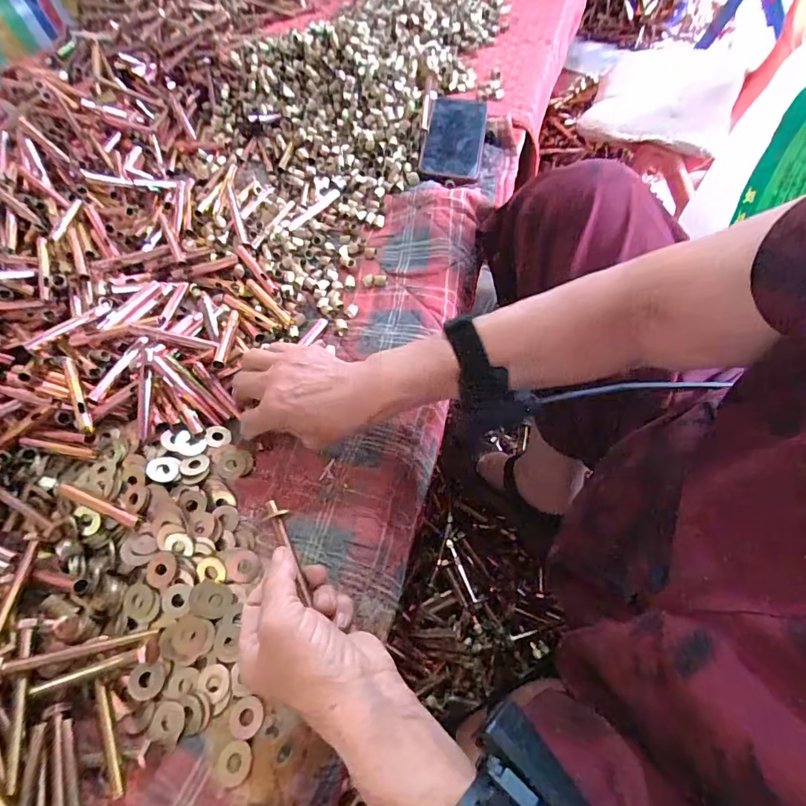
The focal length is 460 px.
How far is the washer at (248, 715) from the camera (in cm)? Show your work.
Opposite edges: (246, 696), (246, 740)
Actual size ≈ 3.1 cm
Apparent size = 740 - 696 = 44 px
Distance = focal length * actual size / apparent size = 460 * 3.1 / 44 = 32.4 cm
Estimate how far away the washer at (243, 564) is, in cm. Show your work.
Opposite edges: (225, 564), (261, 564)
Actual size ≈ 2.9 cm
Apparent size = 261 - 225 = 36 px
Distance = focal length * actual size / apparent size = 460 * 2.9 / 36 = 37.1 cm
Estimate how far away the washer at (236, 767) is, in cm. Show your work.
Opposite edges: (233, 740), (233, 788)
Actual size ≈ 3.2 cm
Apparent size = 788 - 740 = 48 px
Distance = focal length * actual size / apparent size = 460 * 3.2 / 48 = 30.7 cm
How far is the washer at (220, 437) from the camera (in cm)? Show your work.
Opposite edges: (204, 436), (232, 436)
Actual size ≈ 2.7 cm
Apparent size = 232 - 204 = 28 px
Distance = focal length * actual size / apparent size = 460 * 2.7 / 28 = 44.4 cm
